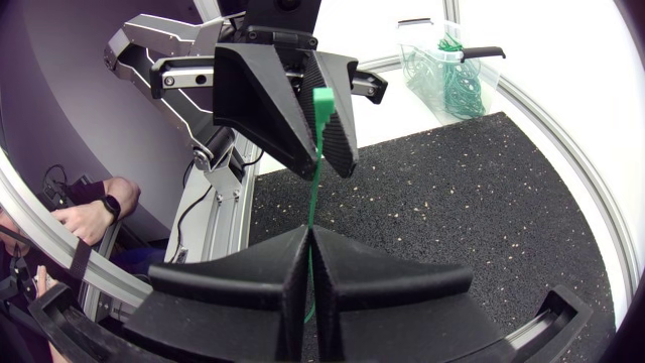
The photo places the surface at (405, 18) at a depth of 0.580 m.
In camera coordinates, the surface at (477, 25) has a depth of 0.467 m.
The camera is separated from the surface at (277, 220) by 0.379 m.
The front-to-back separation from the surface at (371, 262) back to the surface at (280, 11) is 0.070 m.
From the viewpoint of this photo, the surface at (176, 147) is 1.666 m away.
